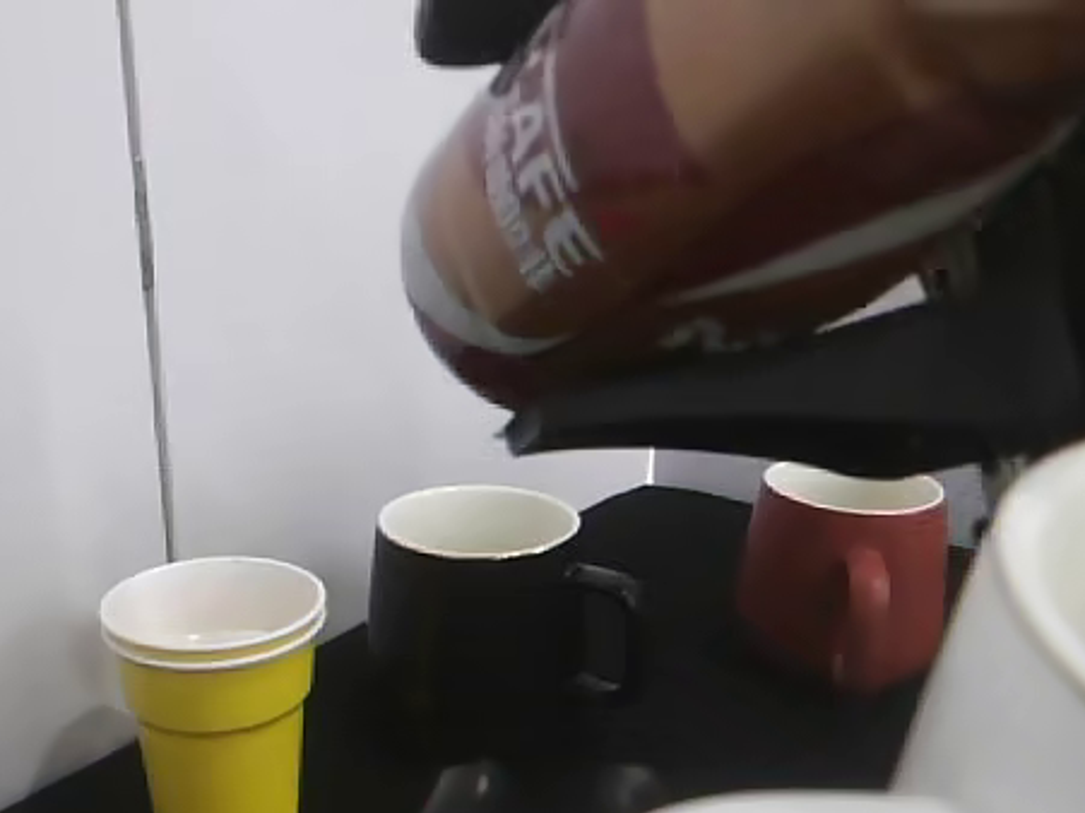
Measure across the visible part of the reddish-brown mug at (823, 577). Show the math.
True size ≈ 8.9 cm
Opposite edges: (742, 569), (945, 590)
Size in pixels = √((945 − 742)² + (590 − 569)²) = 204 px
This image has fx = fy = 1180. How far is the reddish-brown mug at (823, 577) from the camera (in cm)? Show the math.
Depth = focal length × true size / size in pixels = 1180 × 8.9 / 204 = 51.5 cm
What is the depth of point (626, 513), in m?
0.727
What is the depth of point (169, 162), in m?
0.428
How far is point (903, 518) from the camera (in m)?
0.503
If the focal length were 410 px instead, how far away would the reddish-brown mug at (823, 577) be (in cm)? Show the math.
Depth = focal length × true size / size in pixels = 410 × 8.9 / 204 = 17.9 cm
